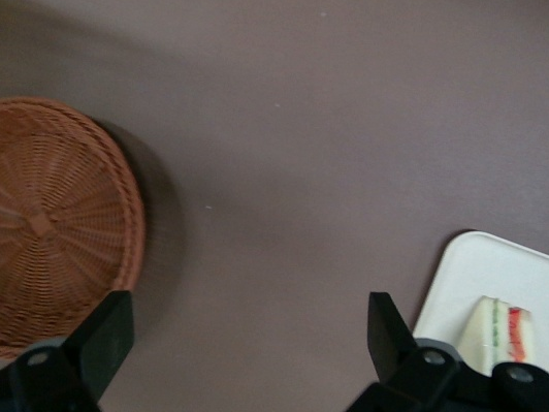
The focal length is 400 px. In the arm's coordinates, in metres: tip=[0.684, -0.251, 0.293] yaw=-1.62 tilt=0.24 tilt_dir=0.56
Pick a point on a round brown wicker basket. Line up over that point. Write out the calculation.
Round brown wicker basket: pixel (47, 226)
Spot straight below the gripper: (307, 223)
Offset right in the image ≈ -0.307 m
Offset up in the image ≈ -0.004 m
Image right, in the arm's axes = (cos(yaw), sin(yaw)) = (cos(-1.62), sin(-1.62)) = (-0.049, -0.999)
Image up, in the arm's axes = (-sin(yaw), cos(yaw)) = (0.999, -0.049)
Move = offset right × image right + offset up × image up = -0.307 × (-0.049, -0.999) + (-0.004) × (0.999, -0.049) = (0.011, 0.307) m
New position = tip + move = (0.684, -0.251) + (0.011, 0.307) = (0.695, 0.056) m
Length of the move = √(0.011² + 0.307²) = 0.307 m
Lined up already (within 0.02 m)? 0.307 ≥ 0.02, so no
